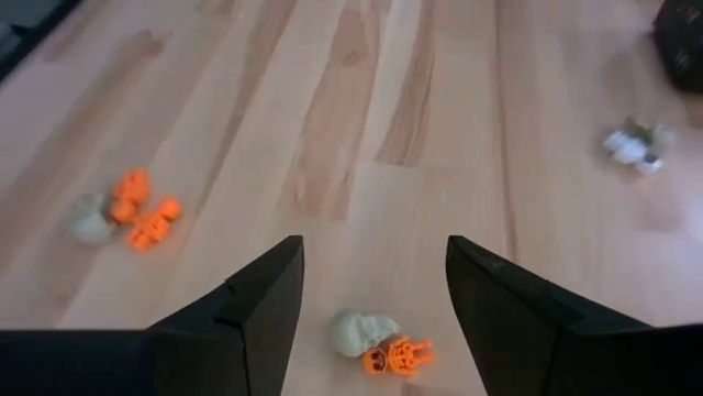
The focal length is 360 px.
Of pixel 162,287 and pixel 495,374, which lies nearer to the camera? Pixel 495,374 sits closer.
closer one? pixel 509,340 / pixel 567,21 Pixel 509,340 is the nearer one.
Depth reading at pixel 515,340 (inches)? Estimated at 2.8 inches.
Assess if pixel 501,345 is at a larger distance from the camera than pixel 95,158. No.
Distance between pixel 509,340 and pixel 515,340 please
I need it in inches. About 0.1 inches.
